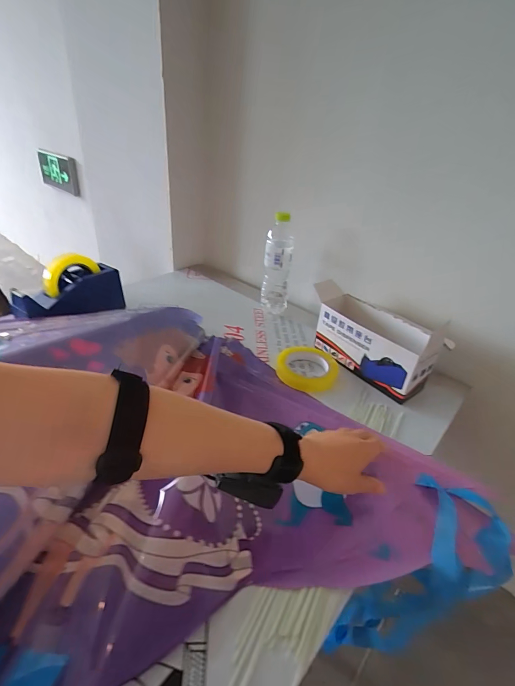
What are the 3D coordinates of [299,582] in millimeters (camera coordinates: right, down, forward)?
(42, 238, 332)

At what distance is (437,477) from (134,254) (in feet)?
5.440

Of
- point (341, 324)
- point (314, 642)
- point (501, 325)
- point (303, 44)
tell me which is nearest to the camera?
point (303, 44)

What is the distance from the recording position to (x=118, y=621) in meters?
0.287

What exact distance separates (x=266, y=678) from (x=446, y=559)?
0.227 metres

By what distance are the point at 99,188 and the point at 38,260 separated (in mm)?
871

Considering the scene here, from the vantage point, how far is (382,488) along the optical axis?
15.72 inches

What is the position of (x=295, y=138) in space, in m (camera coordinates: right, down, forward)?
(0.053, -0.286, 0.468)

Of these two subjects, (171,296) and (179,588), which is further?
(171,296)

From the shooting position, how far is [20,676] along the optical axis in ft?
0.871

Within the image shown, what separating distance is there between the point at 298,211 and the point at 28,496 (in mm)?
619

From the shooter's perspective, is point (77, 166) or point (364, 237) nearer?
point (364, 237)

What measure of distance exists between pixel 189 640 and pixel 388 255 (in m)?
0.790

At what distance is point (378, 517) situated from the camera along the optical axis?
1.316 feet

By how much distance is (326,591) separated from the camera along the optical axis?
32.9 cm

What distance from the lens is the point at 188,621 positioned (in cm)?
29.6

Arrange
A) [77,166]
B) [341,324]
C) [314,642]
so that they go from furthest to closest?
[77,166], [341,324], [314,642]

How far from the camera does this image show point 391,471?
1.472ft

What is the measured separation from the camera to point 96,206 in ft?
5.334

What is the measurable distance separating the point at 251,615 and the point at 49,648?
0.169 metres

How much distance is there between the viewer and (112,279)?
0.723 metres

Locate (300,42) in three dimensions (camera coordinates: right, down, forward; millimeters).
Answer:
(33, -228, 255)
